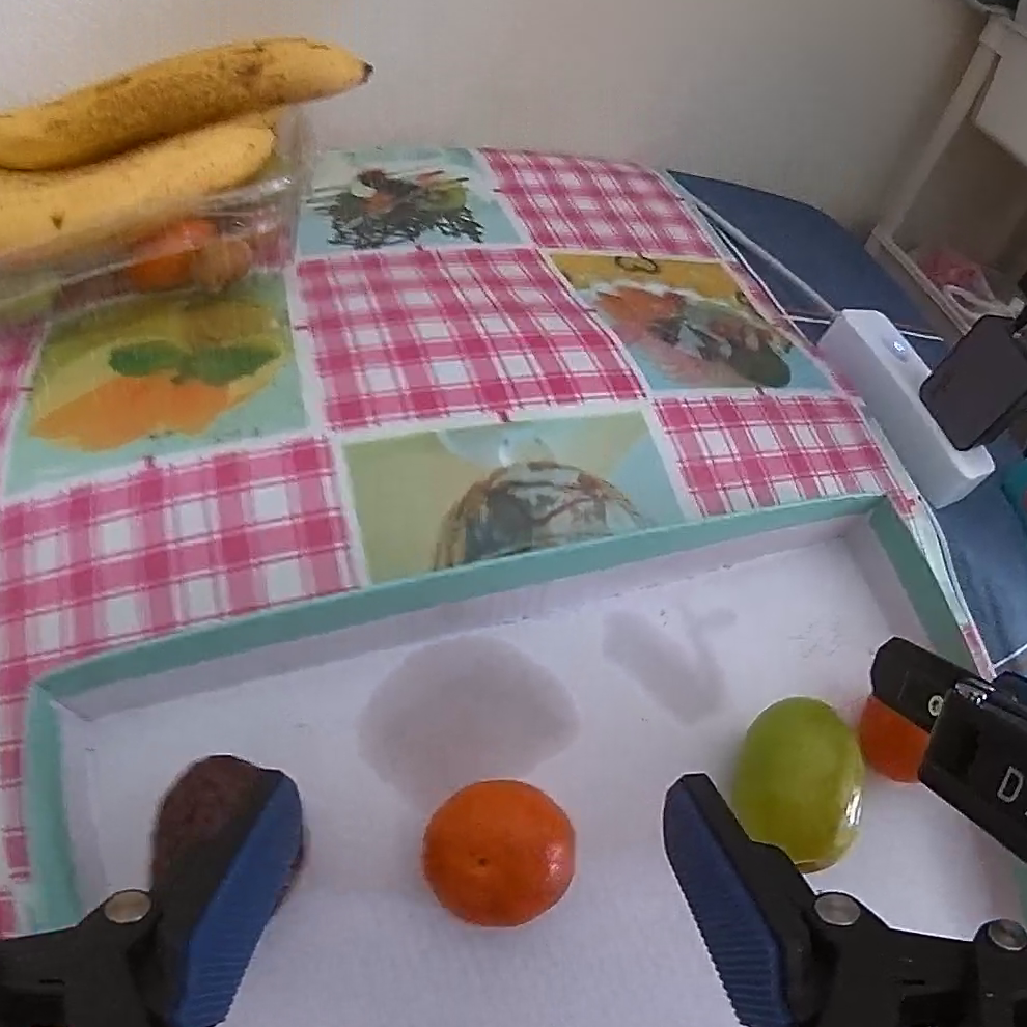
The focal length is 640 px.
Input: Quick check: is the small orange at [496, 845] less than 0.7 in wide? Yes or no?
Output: no
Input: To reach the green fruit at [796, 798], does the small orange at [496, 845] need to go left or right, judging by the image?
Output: right
